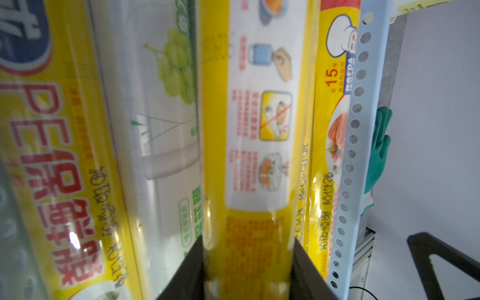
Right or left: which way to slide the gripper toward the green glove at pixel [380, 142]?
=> Going by the photo, right.
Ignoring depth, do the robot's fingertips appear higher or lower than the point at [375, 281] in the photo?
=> In the photo, the robot's fingertips appear higher than the point at [375, 281].
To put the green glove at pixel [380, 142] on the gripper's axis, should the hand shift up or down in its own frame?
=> It's down.
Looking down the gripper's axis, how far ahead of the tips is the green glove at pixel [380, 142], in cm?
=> Approx. 25.2 cm.
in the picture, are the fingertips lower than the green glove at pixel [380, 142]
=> Yes.
